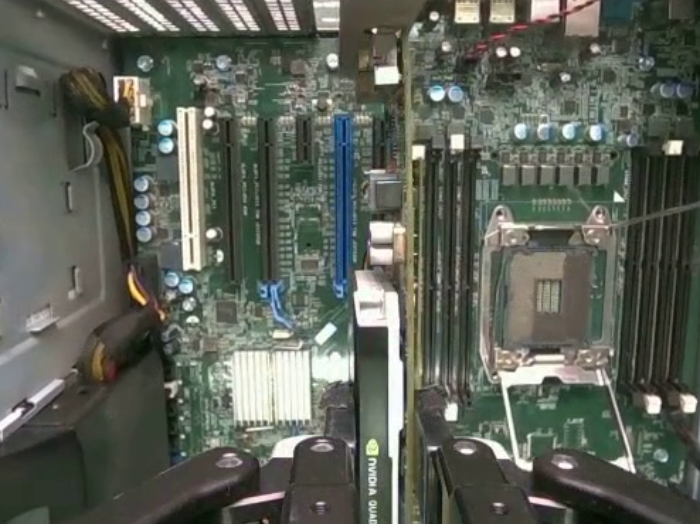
Which is farther from the spot the photo was taken from, the empty processor socket located at (550, 296) or the gpu located at (377, 387)? -> the empty processor socket
How far is the point at (126, 63) from me, looking through this camera in cm? Round it. Spell it out. -> twenty-nine centimetres
Distance of the point at (336, 322) from the lens in cm? Round it. Spell it out. -> thirty-two centimetres
depth of the point at (320, 92)
In cm, please. Round it. Spell it out. -> thirty centimetres
